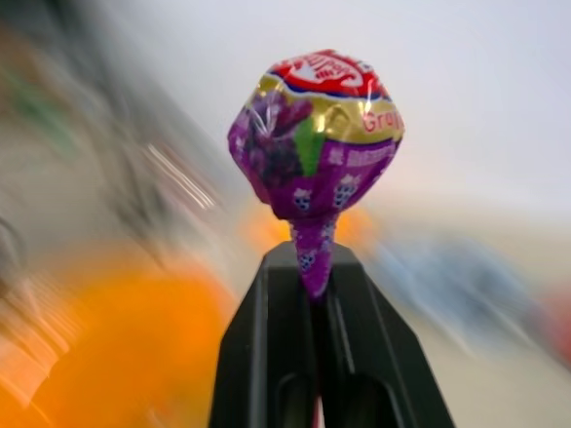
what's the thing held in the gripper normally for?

It's a lollipop, so it's for eating as a sweet treat.

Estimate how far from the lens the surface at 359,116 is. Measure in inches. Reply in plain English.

The surface at 359,116 is at a depth of 2.6 inches.

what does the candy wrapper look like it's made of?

It looks like thin, shiny printed plastic film.

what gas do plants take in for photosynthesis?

carbon dioxide

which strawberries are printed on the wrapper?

no strawberries, it shows grapes

